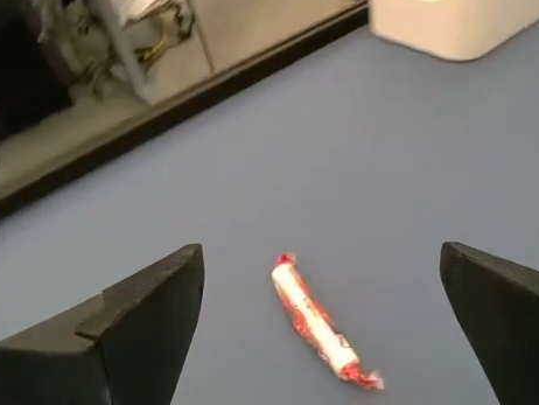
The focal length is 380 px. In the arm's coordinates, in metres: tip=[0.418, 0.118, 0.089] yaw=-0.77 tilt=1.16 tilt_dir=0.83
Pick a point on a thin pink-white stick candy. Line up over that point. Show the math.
Thin pink-white stick candy: pixel (314, 332)
Where the gripper would land: (322, 381)
Error right in the image ≈ -0.002 m
Error up in the image ≈ 0.019 m
Image right, in the arm's axes = (cos(yaw), sin(yaw)) = (cos(-0.77), sin(-0.77)) = (0.718, -0.696)
Image up, in the arm's axes = (-sin(yaw), cos(yaw)) = (0.696, 0.718)
Move = error right × image right + error up × image up = -0.002 × (0.718, -0.696) + 0.019 × (0.696, 0.718) = (0.012, 0.015) m
Target = tip + move = (0.418, 0.118) + (0.012, 0.015) = (0.430, 0.133) m
Length of the move = √(0.012² + 0.015²) = 0.019 m
Lined up before moving (within 0.02 m)? 0.019 < 0.02, so yes
